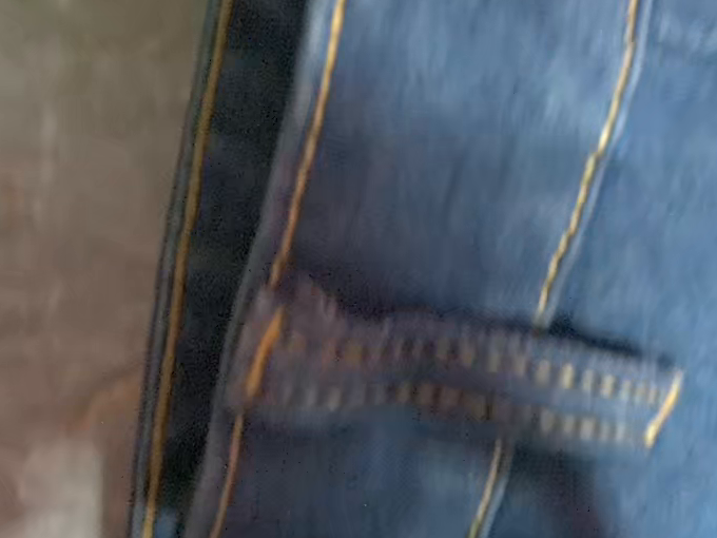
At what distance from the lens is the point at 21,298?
11.4 cm

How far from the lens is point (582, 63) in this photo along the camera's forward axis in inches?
3.95

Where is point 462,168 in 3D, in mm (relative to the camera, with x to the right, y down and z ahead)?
(15, -14, 102)

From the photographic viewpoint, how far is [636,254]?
0.114 m

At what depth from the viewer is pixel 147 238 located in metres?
0.121

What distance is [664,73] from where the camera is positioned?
0.343 feet

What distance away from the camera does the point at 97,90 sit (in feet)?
0.384

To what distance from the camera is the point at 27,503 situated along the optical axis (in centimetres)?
11.6

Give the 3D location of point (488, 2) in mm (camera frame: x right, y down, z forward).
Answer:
(18, -35, 96)

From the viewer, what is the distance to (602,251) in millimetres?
112

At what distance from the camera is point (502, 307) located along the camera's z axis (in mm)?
110

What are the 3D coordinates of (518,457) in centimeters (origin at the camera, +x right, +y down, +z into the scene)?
(2.6, 2.8, 11.6)
